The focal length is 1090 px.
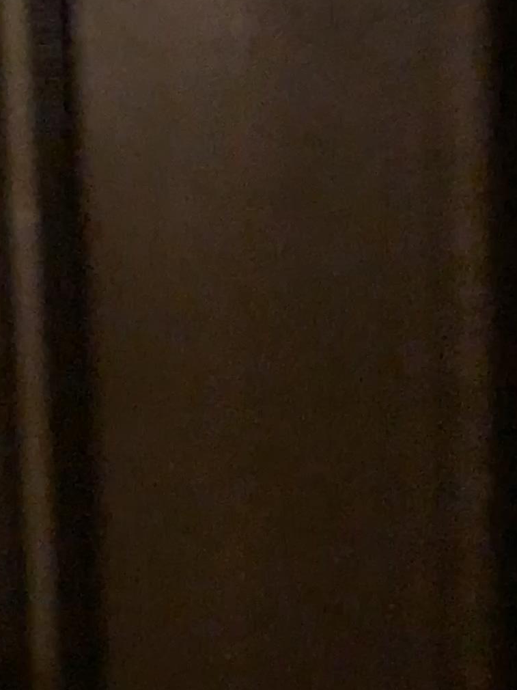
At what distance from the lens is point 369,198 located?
630 millimetres

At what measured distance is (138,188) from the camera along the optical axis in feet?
2.60

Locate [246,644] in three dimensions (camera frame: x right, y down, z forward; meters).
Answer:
(-0.01, 0.20, 0.73)

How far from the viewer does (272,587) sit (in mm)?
685

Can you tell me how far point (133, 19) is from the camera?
0.80 meters

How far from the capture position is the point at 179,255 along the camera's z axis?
76 cm

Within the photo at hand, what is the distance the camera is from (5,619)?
100 centimetres

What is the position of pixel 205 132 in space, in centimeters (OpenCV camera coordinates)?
(-3, -14, 73)

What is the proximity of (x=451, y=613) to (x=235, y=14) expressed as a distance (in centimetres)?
40

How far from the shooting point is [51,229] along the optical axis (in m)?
0.89

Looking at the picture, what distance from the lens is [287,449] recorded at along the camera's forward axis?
669 mm

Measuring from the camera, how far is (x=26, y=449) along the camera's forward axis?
35.0 inches

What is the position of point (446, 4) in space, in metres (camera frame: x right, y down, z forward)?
(0.10, -0.18, 0.57)
